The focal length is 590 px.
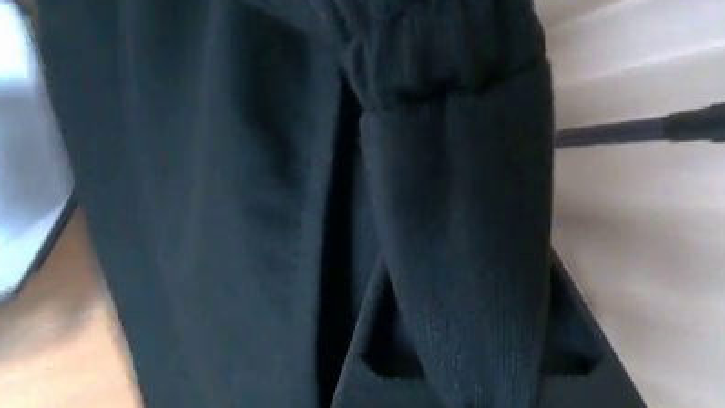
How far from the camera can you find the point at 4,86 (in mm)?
758

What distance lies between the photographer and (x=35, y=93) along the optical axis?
2.538 ft

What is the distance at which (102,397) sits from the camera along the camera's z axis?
3.481ft

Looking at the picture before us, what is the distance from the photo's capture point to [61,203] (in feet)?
2.59

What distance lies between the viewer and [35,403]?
1.03 meters

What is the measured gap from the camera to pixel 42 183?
0.78m

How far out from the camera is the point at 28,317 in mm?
1001

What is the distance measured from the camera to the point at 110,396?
1.06 meters

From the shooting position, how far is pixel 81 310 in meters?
1.03
